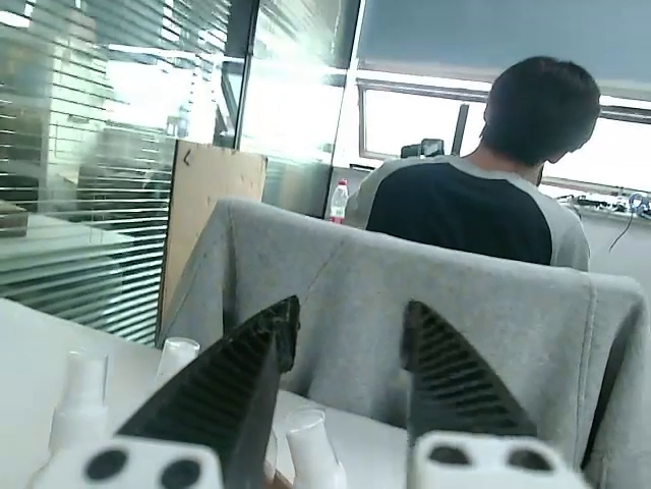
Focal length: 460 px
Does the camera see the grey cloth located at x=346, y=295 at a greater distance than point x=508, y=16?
No.
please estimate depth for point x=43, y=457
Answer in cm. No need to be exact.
About 36 cm.
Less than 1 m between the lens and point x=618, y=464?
Yes.
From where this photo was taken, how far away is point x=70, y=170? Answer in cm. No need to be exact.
Roughly 109 cm from the viewpoint.
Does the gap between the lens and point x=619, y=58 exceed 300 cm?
No.
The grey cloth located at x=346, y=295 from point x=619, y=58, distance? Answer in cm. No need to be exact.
Straight line: 233 cm.
